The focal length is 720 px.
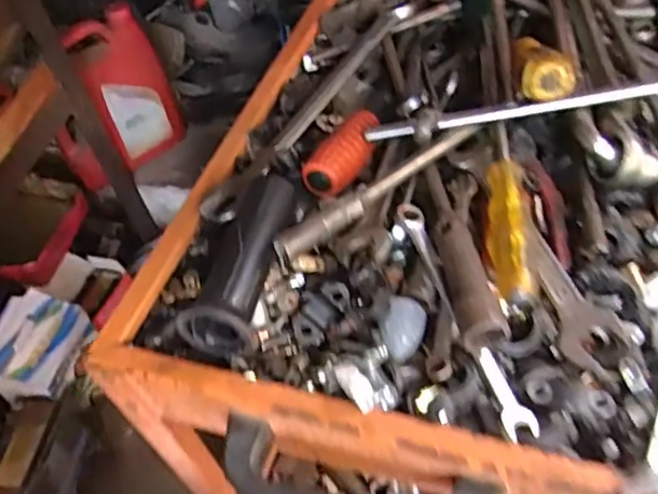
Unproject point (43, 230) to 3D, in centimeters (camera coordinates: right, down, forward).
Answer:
(-61.4, -3.6, 156.1)

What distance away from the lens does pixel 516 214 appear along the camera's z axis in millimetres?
420

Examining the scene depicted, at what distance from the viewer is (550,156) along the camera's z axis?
0.496 meters

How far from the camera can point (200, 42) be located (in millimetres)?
1942

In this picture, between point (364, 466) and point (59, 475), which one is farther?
point (59, 475)

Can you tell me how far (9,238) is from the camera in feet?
5.071

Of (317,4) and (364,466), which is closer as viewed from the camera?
(364,466)

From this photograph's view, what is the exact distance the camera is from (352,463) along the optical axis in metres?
0.420

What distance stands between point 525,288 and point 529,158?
0.395ft

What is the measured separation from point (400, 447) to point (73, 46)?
125.4 centimetres

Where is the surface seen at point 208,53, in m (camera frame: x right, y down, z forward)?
(-0.327, -0.527, 1.973)

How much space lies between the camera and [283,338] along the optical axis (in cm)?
45.0

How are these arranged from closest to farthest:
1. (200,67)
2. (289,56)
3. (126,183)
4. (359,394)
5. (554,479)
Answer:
(554,479)
(359,394)
(289,56)
(126,183)
(200,67)

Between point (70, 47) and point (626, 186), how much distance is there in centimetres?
121.9

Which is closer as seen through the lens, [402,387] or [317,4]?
[402,387]

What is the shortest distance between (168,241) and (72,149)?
1.099 meters

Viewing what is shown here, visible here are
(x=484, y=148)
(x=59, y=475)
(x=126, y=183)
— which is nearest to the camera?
(x=484, y=148)

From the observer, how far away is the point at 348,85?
0.564m

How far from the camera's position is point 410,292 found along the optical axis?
0.424 metres

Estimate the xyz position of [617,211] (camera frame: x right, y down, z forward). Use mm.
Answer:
(180, -22, 442)

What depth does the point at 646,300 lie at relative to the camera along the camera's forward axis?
0.401 m

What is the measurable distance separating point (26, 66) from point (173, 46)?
66.9 centimetres

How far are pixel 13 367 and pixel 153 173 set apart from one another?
1.807 ft
